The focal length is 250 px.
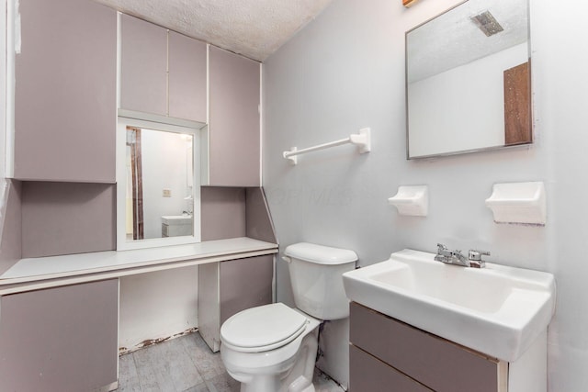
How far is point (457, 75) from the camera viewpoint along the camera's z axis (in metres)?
0.98

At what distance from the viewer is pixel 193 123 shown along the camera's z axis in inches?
74.5

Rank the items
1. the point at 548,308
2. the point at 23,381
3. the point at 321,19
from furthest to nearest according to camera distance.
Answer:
the point at 321,19 > the point at 23,381 > the point at 548,308

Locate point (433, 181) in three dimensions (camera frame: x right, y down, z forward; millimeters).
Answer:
(576, -61, 1047)

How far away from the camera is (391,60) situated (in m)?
1.20

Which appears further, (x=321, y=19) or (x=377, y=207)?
(x=321, y=19)

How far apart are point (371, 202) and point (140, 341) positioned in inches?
74.7

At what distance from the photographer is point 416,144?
1.09 meters

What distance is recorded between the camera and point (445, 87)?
1013mm

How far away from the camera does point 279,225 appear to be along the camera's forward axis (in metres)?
1.93

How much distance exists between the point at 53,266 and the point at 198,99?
4.29 ft

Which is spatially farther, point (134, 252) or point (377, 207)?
point (134, 252)

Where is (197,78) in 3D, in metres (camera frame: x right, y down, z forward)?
(-0.69, -0.85, 1.83)

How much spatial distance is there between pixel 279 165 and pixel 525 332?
161cm

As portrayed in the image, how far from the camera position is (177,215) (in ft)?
6.51

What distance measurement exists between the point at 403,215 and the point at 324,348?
3.25ft

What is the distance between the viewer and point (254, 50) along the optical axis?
1.96 metres

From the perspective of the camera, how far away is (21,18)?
49.5 inches

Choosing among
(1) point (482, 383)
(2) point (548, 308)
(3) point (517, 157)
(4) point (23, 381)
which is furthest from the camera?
(4) point (23, 381)

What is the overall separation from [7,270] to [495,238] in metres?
2.12

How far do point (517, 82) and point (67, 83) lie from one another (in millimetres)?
2066

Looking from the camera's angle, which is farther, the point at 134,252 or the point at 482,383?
the point at 134,252

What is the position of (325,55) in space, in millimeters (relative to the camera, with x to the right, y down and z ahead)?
(192, -853, 1534)
